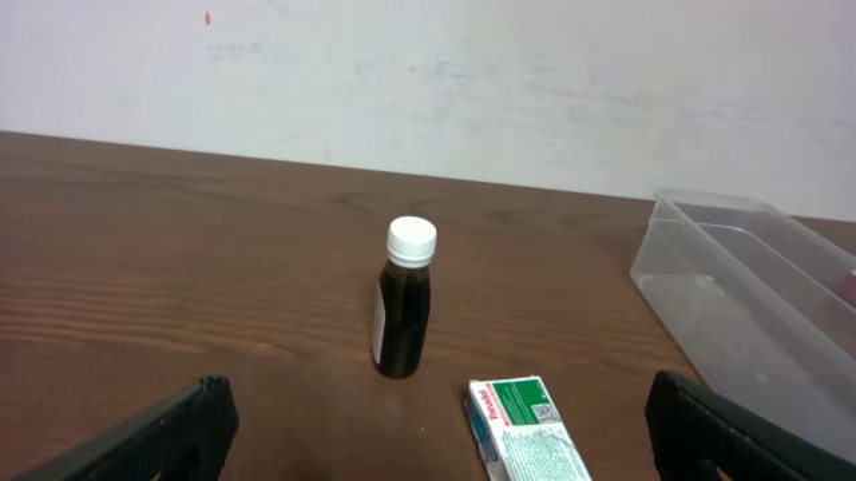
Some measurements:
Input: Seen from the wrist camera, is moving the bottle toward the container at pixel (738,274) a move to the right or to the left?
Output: right
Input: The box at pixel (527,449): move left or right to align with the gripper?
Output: left
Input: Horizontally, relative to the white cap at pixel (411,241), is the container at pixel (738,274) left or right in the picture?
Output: right
